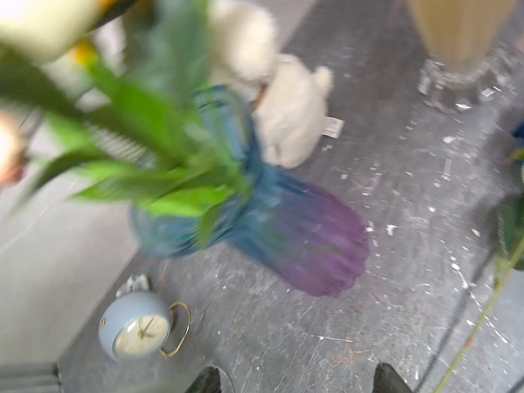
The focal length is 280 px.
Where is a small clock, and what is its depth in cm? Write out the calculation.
Location: (137, 319)
Endpoints: (141, 291), (147, 355)
Apparent size = √((147 - 141)² + (355 - 291)²) = 64 px
Real size ≈ 8.6 cm
Depth = focal length × real size / apparent size = 280 × 8.6 / 64 = 37.6 cm
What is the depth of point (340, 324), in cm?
31.4
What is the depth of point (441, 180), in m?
0.30
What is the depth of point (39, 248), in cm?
47.9
